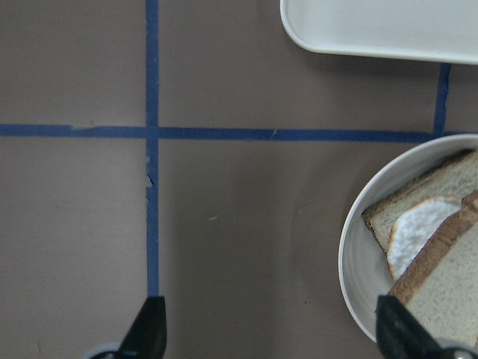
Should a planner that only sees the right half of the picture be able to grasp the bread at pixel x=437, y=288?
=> Yes.
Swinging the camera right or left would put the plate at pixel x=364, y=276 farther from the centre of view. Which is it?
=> Left.
